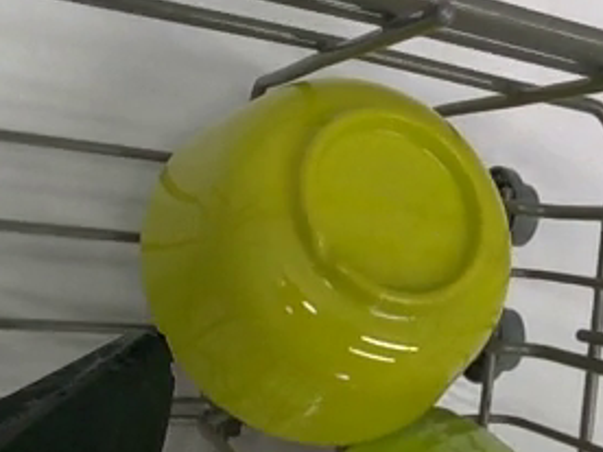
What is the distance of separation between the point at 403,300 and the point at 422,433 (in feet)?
0.210

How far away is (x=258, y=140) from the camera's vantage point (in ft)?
0.764

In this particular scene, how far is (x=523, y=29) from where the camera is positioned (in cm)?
17.9

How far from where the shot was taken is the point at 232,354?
23.2 cm

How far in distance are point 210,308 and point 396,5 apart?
9.6cm

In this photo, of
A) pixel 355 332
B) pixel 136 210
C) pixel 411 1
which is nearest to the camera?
pixel 411 1

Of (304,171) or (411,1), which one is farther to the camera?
(304,171)

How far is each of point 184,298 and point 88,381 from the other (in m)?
0.113

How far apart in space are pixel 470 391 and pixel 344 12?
20.3cm

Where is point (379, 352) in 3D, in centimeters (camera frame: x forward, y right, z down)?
(22.2, 2.1, 3.3)

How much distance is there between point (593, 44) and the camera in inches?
7.32

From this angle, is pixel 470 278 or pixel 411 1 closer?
pixel 411 1

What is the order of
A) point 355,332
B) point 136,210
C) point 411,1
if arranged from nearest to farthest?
point 411,1, point 355,332, point 136,210

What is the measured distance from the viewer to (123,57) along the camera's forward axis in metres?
0.301

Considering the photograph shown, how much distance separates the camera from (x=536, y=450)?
36.5 cm

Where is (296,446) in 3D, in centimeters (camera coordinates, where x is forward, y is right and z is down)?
(31.3, -0.1, 8.1)

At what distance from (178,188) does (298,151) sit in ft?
0.133

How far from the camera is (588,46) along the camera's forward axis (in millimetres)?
186

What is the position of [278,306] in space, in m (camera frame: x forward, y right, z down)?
(0.220, -0.005, 0.021)

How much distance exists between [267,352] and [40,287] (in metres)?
0.102

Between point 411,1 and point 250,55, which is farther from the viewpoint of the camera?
point 250,55

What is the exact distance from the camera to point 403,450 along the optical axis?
252 mm

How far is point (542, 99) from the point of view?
9.25 inches
